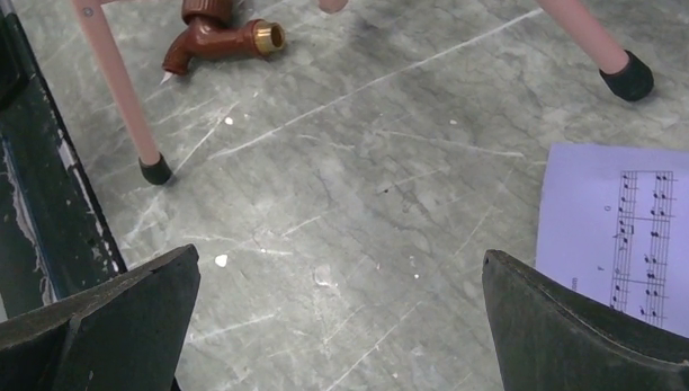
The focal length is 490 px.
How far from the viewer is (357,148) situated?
321 millimetres

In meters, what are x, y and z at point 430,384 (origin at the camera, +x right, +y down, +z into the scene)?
(0.047, 0.103, 0.263)

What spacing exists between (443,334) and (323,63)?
0.666 feet

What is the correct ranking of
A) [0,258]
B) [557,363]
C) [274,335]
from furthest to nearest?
[0,258], [274,335], [557,363]

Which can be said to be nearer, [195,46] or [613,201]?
[613,201]

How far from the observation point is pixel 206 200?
14.32 inches

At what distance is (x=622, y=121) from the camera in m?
0.259

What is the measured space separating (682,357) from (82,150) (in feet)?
1.540

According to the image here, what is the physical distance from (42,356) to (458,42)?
291 mm

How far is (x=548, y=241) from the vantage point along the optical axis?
24.8 cm

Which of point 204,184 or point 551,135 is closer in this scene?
point 551,135

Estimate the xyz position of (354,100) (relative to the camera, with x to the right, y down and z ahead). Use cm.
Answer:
(0.7, -6.4, 33.2)

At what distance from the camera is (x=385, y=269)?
29.1 centimetres

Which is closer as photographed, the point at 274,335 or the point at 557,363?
the point at 557,363

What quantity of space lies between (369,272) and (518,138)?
117mm

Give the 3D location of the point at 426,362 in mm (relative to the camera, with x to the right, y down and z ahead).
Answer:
(45, 92, 267)

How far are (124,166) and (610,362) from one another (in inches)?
16.06

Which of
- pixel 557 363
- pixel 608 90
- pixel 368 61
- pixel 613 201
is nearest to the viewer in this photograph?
pixel 557 363

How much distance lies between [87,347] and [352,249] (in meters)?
0.220

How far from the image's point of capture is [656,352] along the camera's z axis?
71 mm

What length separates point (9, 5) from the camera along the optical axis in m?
0.563

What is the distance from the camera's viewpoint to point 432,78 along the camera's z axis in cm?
31.2

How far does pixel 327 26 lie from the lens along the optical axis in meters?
0.360
